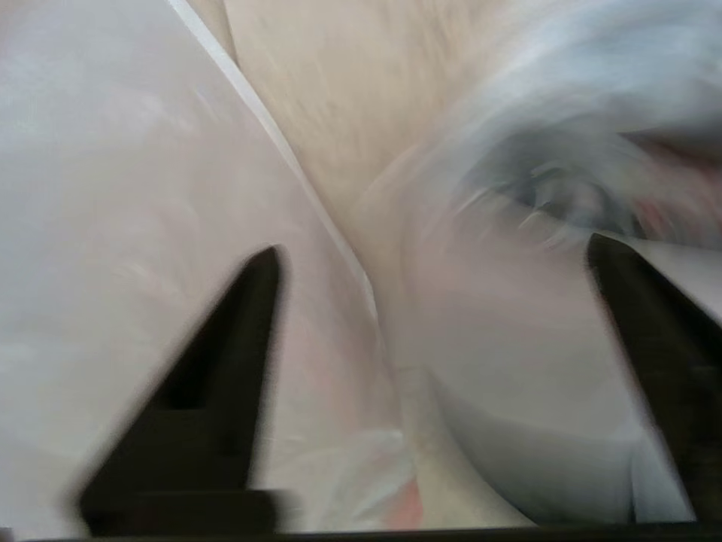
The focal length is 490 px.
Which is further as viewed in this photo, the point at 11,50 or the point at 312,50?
the point at 312,50

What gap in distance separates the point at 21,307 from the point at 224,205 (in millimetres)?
117

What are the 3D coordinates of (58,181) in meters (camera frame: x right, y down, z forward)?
(-0.178, -0.053, 0.305)

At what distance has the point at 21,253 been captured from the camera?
28.2 cm

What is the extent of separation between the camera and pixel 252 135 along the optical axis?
343 mm

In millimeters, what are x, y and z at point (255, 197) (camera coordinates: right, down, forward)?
(-68, -47, 324)

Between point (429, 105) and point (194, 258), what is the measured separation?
0.899 ft

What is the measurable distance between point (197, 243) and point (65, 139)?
0.109 m

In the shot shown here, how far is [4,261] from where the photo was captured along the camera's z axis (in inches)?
10.99

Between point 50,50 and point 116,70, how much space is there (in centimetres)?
4.3

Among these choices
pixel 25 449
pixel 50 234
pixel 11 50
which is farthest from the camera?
pixel 11 50

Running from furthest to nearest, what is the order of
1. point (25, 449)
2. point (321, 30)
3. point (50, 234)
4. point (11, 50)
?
point (321, 30) → point (11, 50) → point (50, 234) → point (25, 449)

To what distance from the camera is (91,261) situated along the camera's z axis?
0.279 m

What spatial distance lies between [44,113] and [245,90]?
0.123 metres

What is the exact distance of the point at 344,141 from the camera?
0.456 metres

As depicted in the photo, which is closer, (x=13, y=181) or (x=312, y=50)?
(x=13, y=181)

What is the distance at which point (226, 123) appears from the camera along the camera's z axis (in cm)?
34.0

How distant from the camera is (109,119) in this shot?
32.4 centimetres

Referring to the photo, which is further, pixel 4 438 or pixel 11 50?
pixel 11 50

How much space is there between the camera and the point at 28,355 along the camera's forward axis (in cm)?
25.2

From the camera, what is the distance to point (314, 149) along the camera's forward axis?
45.4 cm

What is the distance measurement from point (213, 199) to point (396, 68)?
23.5 cm

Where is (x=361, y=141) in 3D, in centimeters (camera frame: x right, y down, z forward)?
(0.0, -11.9, 45.7)
